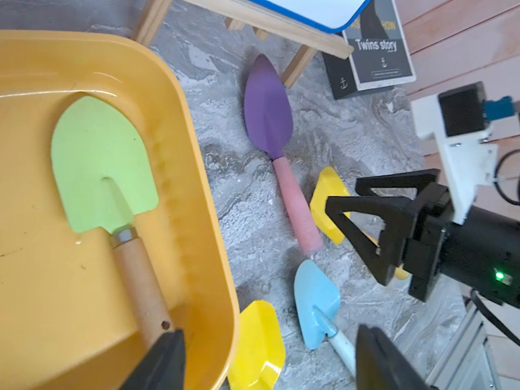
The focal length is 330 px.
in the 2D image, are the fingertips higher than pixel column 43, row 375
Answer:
Yes.
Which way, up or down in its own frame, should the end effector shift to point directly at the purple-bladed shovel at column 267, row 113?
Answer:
Down.
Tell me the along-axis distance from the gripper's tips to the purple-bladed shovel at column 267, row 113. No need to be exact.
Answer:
12 inches.
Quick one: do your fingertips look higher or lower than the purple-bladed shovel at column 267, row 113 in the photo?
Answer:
Lower.
